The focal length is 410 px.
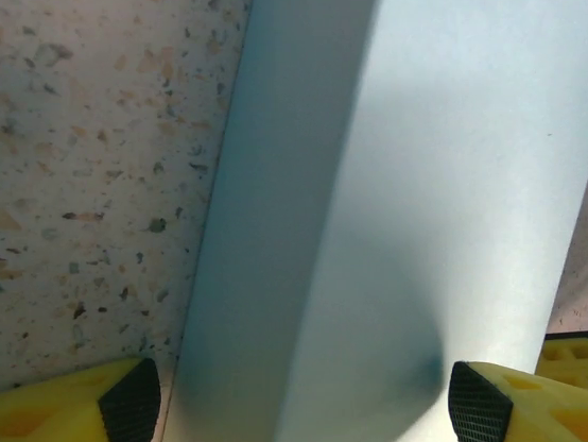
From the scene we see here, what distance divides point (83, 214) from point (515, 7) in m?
0.098

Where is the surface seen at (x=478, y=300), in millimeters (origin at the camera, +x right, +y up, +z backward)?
(44, -19, -98)

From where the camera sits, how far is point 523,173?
101 millimetres

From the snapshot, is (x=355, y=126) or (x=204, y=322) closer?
(x=355, y=126)

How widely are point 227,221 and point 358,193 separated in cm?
3.0

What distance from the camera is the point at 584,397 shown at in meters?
0.069

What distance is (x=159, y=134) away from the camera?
0.086 m

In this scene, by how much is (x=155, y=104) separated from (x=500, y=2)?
7.3cm

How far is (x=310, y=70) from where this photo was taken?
72 mm

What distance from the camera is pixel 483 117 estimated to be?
8.7 centimetres

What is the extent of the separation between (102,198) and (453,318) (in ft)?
0.262

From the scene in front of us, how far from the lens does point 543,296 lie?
121 mm

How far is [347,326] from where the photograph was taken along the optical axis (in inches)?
2.88

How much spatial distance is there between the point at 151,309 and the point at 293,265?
1.60 inches

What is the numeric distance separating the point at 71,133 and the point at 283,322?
2.04 inches

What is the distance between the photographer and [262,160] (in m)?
0.079

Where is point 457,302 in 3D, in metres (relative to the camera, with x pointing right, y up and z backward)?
(0.037, -0.019, -0.093)

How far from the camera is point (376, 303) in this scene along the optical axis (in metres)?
0.077

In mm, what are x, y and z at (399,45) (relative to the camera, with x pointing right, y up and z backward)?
(17, 29, -68)
